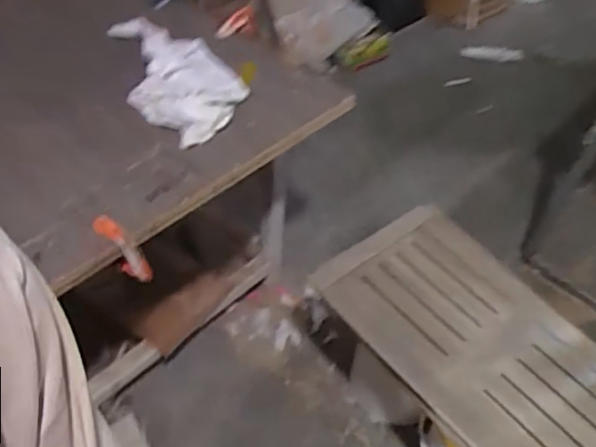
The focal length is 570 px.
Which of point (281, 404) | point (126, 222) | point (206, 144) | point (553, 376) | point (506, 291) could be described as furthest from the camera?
point (281, 404)

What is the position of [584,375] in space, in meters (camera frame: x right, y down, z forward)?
(0.590, 0.312, 1.178)

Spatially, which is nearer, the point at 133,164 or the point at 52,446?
the point at 52,446

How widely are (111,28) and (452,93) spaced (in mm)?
1707

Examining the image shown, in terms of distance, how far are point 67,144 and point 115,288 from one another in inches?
23.09

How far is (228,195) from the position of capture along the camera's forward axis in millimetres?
1516

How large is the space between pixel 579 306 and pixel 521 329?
74.1cm

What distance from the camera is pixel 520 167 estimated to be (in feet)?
6.631

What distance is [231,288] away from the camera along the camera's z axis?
158.1 cm

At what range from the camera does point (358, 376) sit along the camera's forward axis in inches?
62.36

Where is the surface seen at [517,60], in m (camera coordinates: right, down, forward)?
(0.982, -0.731, 2.567)

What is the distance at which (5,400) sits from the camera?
26.5cm

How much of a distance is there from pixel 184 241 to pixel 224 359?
356 mm

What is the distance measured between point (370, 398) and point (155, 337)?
1.969 ft

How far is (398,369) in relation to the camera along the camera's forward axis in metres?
1.160

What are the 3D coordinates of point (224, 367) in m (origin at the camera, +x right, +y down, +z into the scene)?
(-0.210, 0.410, 1.636)

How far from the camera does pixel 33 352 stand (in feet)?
0.870

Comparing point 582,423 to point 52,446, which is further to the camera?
point 582,423

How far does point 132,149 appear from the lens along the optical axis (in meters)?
1.051

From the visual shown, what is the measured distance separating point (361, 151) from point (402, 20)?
0.888 meters

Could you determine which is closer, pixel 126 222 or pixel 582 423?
pixel 126 222

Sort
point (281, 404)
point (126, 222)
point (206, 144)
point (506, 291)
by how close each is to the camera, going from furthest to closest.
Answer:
point (281, 404)
point (506, 291)
point (206, 144)
point (126, 222)

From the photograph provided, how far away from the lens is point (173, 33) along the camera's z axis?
122.7 cm
